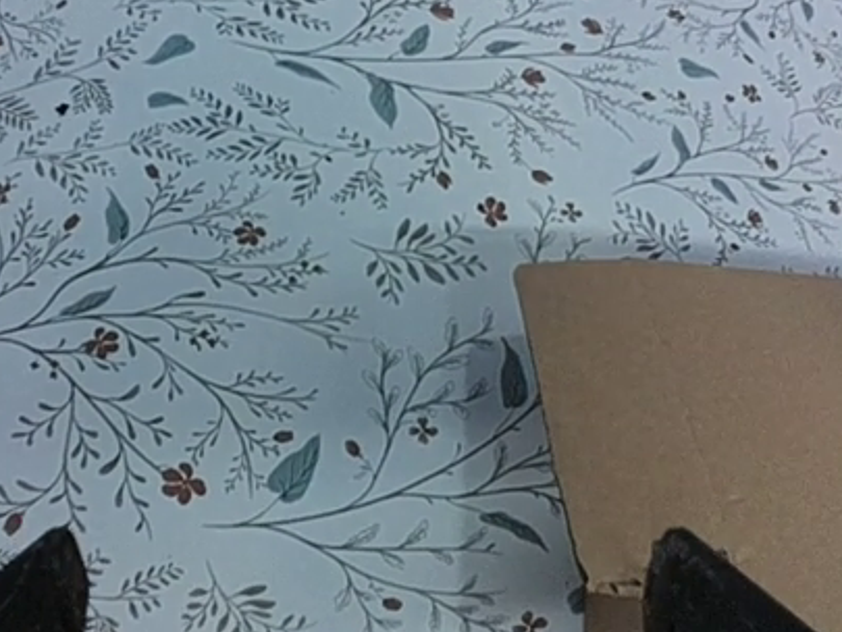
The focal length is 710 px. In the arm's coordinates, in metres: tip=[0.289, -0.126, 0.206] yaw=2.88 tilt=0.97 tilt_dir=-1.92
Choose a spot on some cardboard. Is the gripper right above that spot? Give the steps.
Cardboard: pixel (836, 431)
Where the gripper would land: (305, 587)
Gap right in the picture ≈ 0.198 m
Gap up in the picture ≈ 0.041 m
Picture right, in the arm's axes = (cos(yaw), sin(yaw)) = (cos(2.88), sin(2.88)) = (-0.966, 0.259)
Picture up, in the arm's axes = (-sin(yaw), cos(yaw)) = (-0.259, -0.966)
Move = gap right · picture right + gap up · picture up = 0.198 · (-0.966, 0.259) + 0.041 · (-0.259, -0.966) = (-0.202, 0.012) m
Goal = tip + move = (0.289, -0.126) + (-0.202, 0.012) = (0.087, -0.114) m
Distance to move = √((-0.202)² + 0.012²) = 0.202 m
Lined up (within 0.02 m)? 0.202 ≥ 0.02, so no
